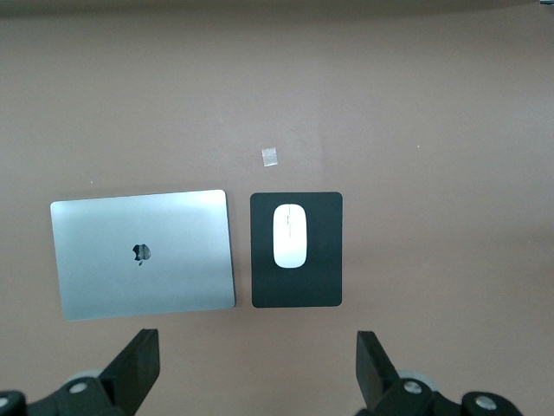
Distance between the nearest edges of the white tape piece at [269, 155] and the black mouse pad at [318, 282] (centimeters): 5
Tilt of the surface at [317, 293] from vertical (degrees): 89
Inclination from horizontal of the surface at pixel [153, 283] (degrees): 1
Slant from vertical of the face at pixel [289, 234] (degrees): 90
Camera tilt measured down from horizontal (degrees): 87
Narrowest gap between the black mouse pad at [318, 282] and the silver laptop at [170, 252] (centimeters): 3
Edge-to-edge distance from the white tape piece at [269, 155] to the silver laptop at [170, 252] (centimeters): 8
